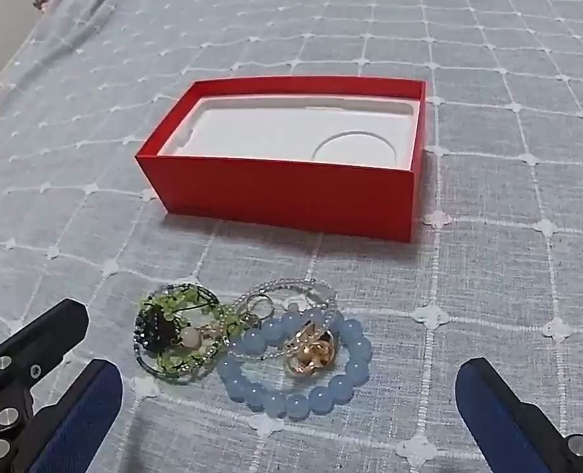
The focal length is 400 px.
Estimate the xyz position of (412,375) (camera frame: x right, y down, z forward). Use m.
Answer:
(0.060, 0.069, 0.184)

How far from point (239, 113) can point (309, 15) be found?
0.325 meters

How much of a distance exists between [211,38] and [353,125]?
37.1 cm

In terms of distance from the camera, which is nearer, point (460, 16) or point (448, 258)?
point (448, 258)

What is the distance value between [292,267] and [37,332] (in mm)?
153

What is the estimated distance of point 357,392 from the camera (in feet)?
0.604

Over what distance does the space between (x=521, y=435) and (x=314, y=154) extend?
0.211 metres

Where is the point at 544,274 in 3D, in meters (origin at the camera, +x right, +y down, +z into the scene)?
(0.150, 0.022, 0.201)

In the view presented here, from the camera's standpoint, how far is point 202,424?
0.610ft

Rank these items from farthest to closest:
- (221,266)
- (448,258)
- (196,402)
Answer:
(221,266) > (448,258) > (196,402)

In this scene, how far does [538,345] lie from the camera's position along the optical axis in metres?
0.176

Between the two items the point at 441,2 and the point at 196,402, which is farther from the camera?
the point at 441,2

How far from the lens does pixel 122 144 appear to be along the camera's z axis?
38.0cm

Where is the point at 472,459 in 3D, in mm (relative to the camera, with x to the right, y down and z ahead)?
(83, 101, 148)

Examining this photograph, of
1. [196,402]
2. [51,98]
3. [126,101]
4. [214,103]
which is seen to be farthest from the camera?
[51,98]

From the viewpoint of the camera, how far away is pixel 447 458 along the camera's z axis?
15.1 cm

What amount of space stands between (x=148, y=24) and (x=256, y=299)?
699mm

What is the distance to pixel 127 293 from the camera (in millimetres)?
254

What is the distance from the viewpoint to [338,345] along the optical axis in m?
0.203

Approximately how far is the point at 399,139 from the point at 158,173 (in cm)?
16.4

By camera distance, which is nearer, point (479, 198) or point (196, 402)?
point (196, 402)

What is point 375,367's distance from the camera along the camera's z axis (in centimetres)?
19.2

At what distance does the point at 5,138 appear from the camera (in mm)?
499
